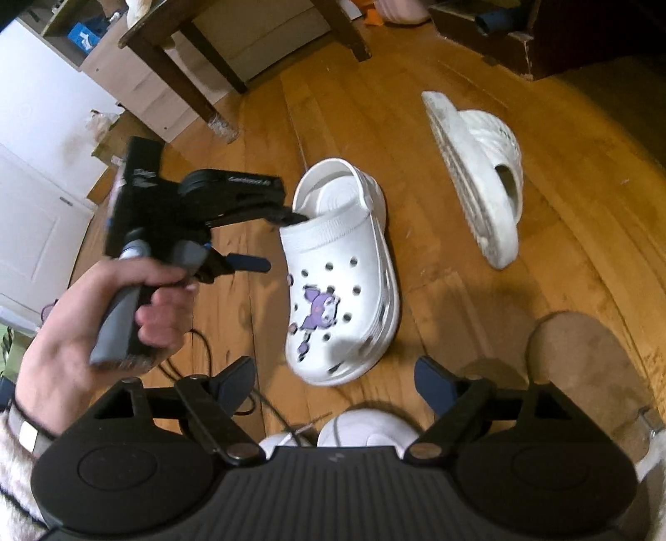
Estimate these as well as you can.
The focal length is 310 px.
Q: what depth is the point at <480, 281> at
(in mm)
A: 298 millimeters
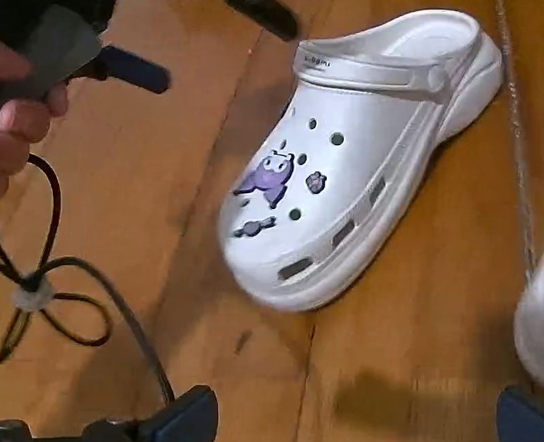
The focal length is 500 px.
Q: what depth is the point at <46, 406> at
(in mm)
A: 410 millimeters
